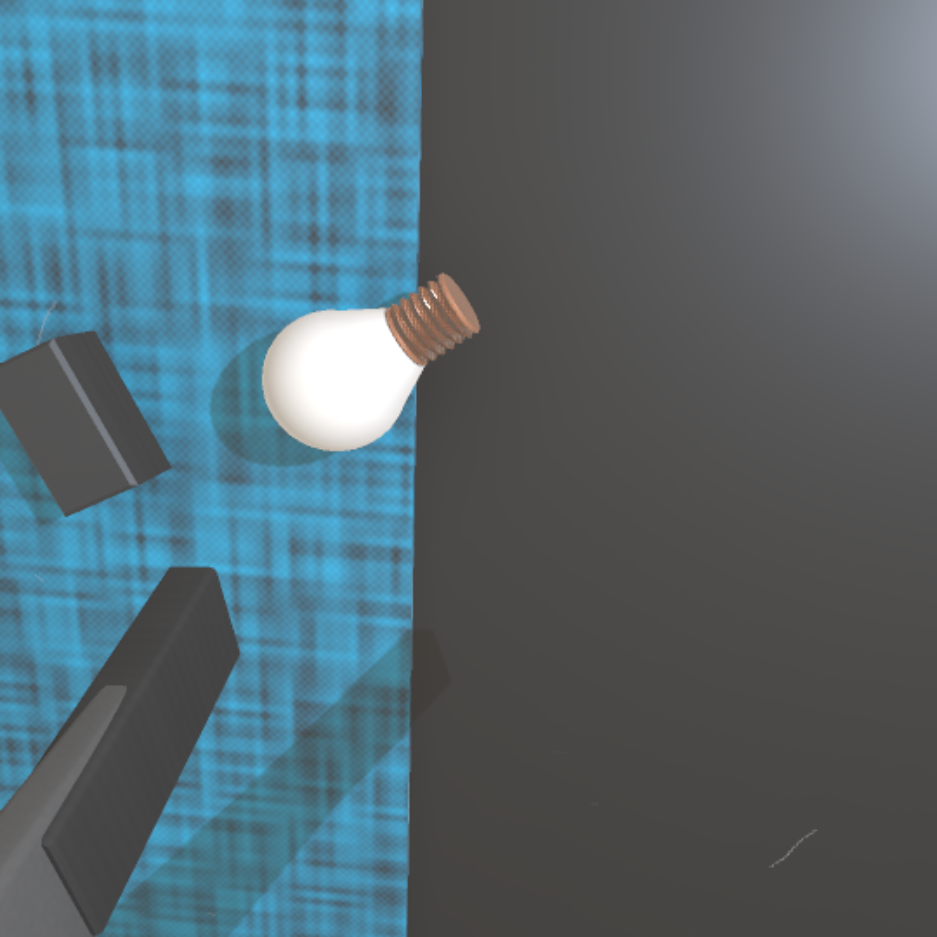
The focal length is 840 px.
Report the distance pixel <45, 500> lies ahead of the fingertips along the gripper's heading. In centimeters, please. About 11.1 centimetres.
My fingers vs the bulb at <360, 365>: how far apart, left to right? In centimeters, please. Left: 5.4 centimetres.
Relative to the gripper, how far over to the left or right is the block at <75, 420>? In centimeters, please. Left: 13.2 centimetres.
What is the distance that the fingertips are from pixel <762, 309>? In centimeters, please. About 13.2 centimetres.
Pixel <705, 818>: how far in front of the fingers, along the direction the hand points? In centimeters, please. About 7.9 centimetres.
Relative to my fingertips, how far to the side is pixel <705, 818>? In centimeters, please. Right: 3.8 centimetres.
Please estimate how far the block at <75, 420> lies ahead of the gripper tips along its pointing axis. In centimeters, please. About 9.9 centimetres.
